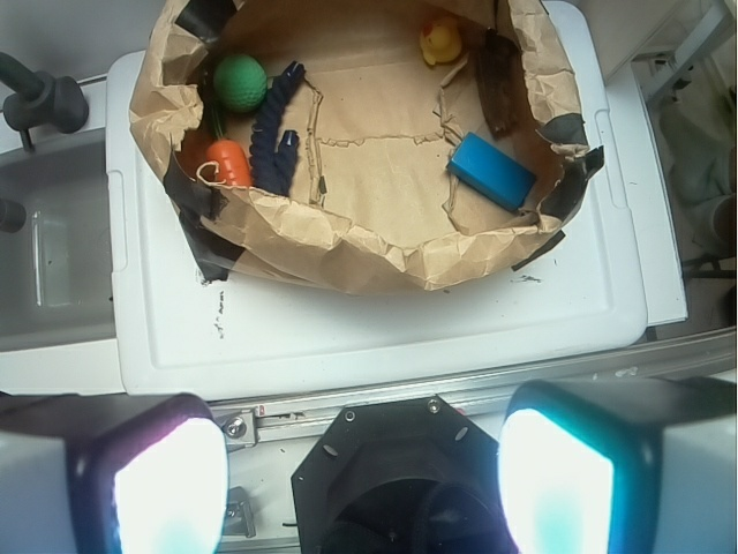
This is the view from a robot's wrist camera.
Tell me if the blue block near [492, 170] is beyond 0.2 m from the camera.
Yep.
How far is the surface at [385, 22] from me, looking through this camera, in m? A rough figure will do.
0.30 m.
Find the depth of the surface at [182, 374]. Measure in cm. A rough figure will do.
Roughly 29 cm from the viewpoint.
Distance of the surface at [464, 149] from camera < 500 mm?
Yep.
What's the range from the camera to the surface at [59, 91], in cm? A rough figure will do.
Depth: 29 cm.
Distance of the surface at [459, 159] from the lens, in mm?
About 278 mm from the camera.
